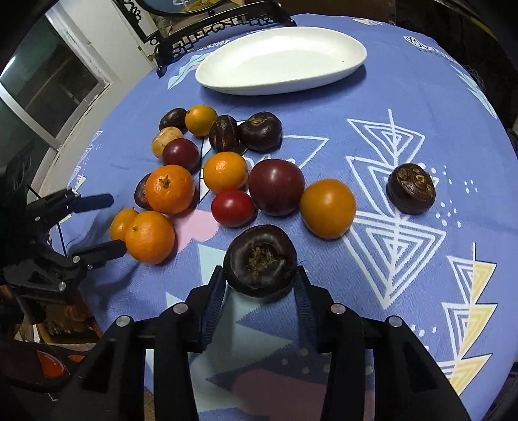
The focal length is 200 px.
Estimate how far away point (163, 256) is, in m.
0.144
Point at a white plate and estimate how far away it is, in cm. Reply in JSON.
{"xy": [279, 60], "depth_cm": 23.4}
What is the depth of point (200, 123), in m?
0.187
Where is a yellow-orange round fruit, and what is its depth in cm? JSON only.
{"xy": [328, 203], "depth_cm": 11.1}
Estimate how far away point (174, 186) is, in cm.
14.6
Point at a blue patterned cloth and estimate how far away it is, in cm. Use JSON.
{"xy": [412, 120], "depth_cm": 14.7}
